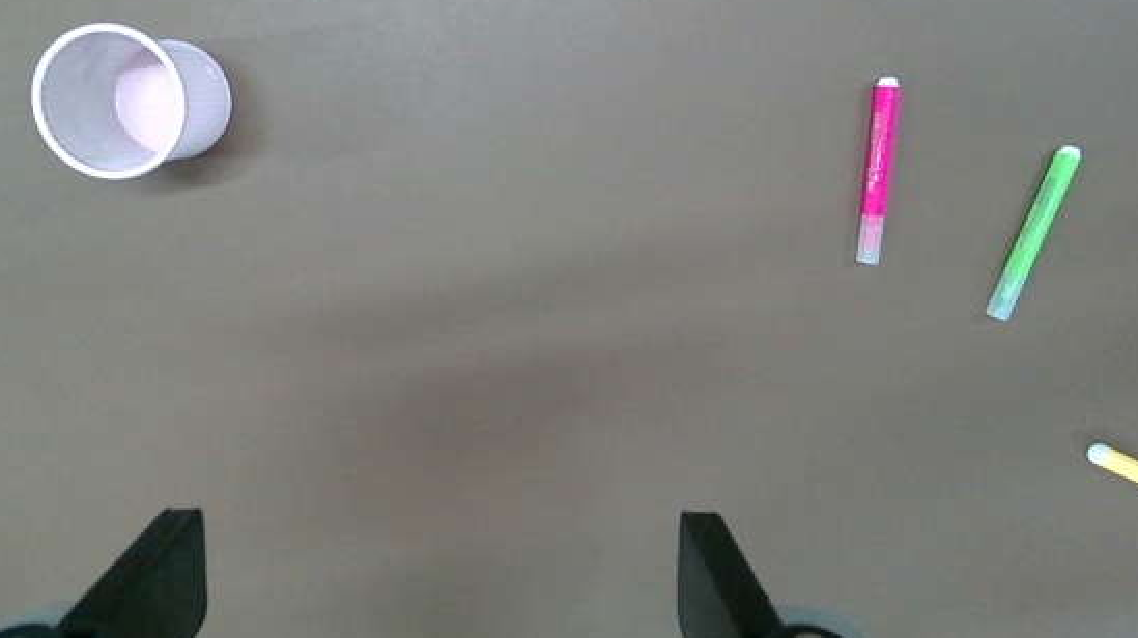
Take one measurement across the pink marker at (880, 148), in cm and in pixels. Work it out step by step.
Actual span: about 13.4 cm
Endpoints: (869, 265), (887, 77)
Apparent span = sqrt((887 - 869)^2 + (265 - 77)^2) = 189 px
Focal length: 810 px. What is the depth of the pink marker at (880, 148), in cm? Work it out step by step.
Distance = focal length * actual span / apparent span = 810 * 13.4 / 189 = 57.4 cm
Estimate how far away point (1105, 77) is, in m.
0.56
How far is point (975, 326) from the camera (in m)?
0.59
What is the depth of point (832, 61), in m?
0.56
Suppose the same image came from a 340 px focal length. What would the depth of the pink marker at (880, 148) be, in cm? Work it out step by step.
Distance = focal length * actual span / apparent span = 340 * 13.4 / 189 = 24.1 cm
